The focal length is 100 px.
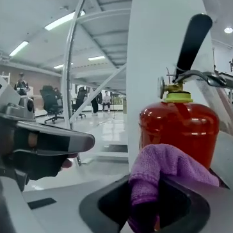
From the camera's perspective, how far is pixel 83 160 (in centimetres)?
69.5

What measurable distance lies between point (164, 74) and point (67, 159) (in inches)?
10.62

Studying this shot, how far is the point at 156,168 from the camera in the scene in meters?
0.078

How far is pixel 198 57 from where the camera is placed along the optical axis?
18.2 centimetres

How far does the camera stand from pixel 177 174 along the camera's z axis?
72 millimetres

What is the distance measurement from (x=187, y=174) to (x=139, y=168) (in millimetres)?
48

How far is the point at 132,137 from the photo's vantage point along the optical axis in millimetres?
263

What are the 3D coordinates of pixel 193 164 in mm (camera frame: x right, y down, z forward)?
(74, 48, 68)

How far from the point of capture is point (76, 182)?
0.485 m

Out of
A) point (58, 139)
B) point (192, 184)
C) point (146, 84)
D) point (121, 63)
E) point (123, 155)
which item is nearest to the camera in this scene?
point (192, 184)

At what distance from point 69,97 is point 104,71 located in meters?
0.271

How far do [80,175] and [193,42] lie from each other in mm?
711

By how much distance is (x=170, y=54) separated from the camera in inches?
8.15

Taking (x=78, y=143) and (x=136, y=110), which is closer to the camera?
(x=78, y=143)

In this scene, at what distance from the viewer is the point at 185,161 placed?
7.2 cm

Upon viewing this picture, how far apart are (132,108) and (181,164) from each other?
7.64 inches

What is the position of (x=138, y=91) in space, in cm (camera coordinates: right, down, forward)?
(5.4, -6.4, 24.3)

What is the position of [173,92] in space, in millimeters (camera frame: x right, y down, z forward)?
(78, -36, 117)

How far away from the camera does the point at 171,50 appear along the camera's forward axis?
0.671ft

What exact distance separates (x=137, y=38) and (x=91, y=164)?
72.6 centimetres

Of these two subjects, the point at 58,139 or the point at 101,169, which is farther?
the point at 101,169

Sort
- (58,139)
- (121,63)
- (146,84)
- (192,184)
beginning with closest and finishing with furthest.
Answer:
(192,184) → (58,139) → (146,84) → (121,63)

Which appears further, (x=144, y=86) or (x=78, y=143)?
(x=144, y=86)
